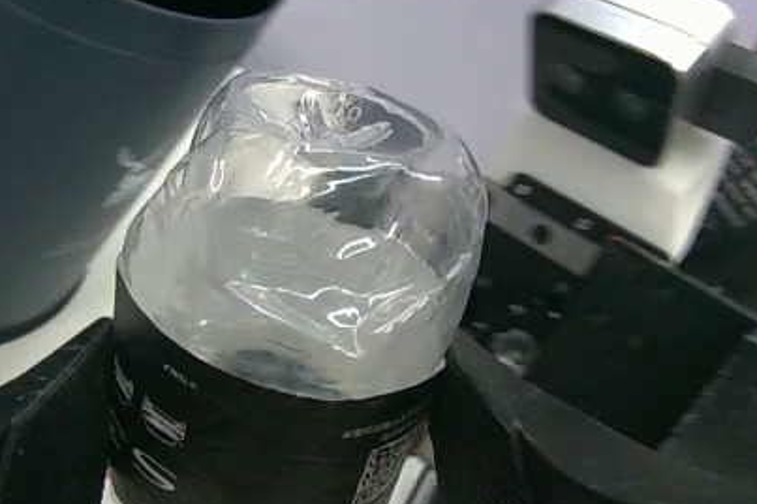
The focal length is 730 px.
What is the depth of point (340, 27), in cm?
80.1
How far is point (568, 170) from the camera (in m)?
0.20
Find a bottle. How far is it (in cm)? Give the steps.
Location: (299, 262)
Edges: (115, 314), (420, 426)
Size in the image = √((420 - 115)² + (426 - 314)²) = 325 px
True size ≈ 5.5 cm
Distance = focal length × true size / size in the image = 730 × 5.5 / 325 = 12.4 cm
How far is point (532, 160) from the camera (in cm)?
21.0
